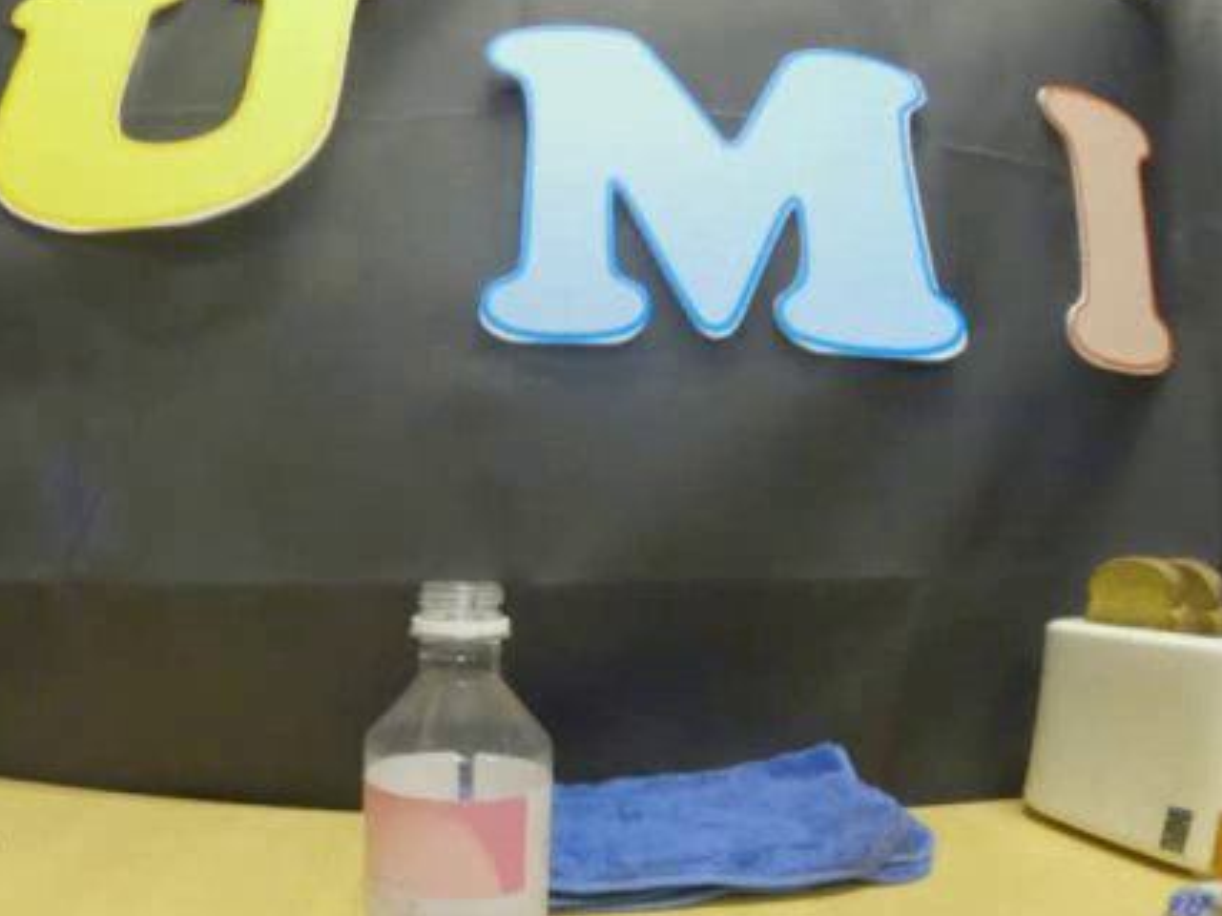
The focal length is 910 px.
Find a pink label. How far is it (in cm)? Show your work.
Location: (450, 845)
Endpoints: (367, 841), (528, 841)
Size in pixels = 528 - 367 = 161 px
Physical size: about 5.4 cm
Distance from the camera = focal length * physical size / size in pixels = 910 * 5.4 / 161 = 30.5 cm
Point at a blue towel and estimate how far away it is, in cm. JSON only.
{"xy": [782, 822], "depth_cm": 56.3}
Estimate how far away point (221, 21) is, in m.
0.650
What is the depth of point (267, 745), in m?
0.670
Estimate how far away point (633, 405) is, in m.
0.647
